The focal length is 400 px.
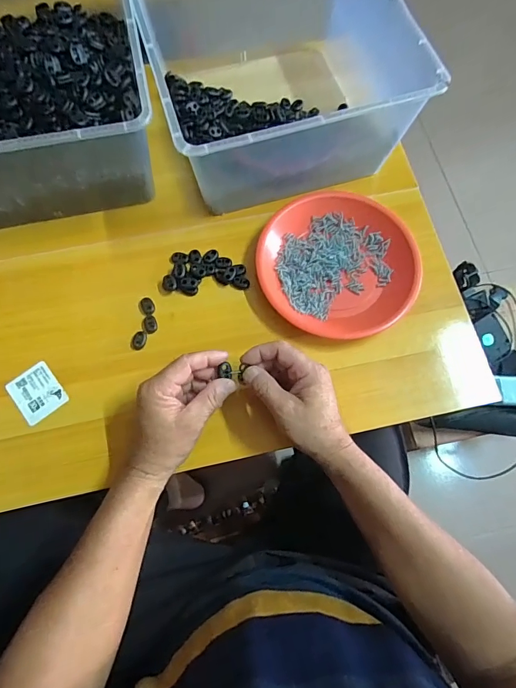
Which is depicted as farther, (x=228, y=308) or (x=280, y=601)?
(x=228, y=308)

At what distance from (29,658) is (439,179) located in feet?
4.521

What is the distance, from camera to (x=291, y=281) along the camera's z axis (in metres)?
0.493

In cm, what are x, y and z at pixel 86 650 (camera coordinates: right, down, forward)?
(-13.8, 24.6, 32.5)

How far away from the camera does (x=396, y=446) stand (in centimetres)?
51.9

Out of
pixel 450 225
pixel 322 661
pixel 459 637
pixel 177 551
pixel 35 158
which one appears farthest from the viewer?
pixel 450 225

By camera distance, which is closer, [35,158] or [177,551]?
[35,158]

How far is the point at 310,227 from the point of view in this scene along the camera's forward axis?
52.3cm

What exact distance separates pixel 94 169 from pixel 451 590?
554mm

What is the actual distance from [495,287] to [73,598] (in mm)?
857

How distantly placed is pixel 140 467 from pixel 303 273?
289mm

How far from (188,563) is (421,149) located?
1.302 m

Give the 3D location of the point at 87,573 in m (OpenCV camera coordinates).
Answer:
(-0.146, 0.195, 0.345)

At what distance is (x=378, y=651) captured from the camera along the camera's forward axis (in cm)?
31.6

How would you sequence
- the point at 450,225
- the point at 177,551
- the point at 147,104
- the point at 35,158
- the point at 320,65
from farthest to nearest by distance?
1. the point at 450,225
2. the point at 320,65
3. the point at 177,551
4. the point at 35,158
5. the point at 147,104

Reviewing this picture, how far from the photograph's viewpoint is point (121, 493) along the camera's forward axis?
0.372m

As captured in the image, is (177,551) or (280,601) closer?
(280,601)

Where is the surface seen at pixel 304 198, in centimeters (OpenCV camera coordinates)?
(5.9, -18.6, 51.7)

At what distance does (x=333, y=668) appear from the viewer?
11.43 inches

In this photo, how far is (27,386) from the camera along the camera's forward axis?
0.460 metres

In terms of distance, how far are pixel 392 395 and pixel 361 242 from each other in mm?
242

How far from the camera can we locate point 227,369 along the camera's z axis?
1.375 ft

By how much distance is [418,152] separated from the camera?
1265 mm
